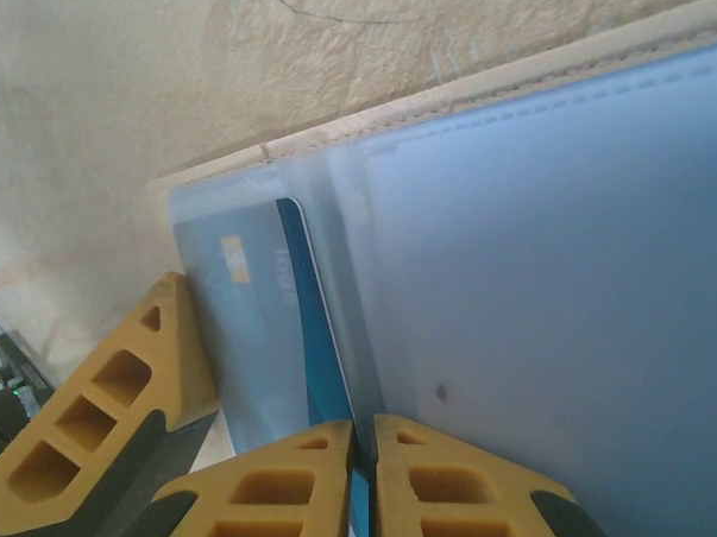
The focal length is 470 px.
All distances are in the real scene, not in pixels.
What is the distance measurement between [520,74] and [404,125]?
20 millimetres

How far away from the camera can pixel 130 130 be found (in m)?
0.139

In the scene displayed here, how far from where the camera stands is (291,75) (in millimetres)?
88

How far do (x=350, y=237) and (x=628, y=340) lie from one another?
48mm

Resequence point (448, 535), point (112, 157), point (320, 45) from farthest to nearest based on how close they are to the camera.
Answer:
point (112, 157) > point (320, 45) > point (448, 535)

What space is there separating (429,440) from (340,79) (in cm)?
6.4

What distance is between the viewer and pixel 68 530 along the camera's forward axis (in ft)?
0.301

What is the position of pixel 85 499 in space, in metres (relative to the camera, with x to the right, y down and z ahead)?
(-0.055, 0.047, 0.094)

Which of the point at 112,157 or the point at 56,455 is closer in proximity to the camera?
the point at 56,455

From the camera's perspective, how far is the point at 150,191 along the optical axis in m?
0.143

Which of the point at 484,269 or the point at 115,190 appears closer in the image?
the point at 484,269

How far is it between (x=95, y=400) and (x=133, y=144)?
0.077m

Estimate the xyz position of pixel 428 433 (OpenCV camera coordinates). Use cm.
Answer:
(1.2, 2.9, 8.2)

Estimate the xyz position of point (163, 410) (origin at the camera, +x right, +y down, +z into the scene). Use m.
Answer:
(-0.043, 0.032, 0.104)

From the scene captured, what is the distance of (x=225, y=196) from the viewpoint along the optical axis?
4.32 inches

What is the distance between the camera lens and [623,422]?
64 mm

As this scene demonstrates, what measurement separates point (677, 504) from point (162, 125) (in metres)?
0.135

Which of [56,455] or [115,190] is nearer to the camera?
[56,455]

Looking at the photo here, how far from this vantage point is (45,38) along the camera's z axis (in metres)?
0.160

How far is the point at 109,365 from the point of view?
10.7 centimetres

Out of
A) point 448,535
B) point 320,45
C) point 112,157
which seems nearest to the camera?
point 448,535

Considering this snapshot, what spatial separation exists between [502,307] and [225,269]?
0.237 ft

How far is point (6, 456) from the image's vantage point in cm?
9.5
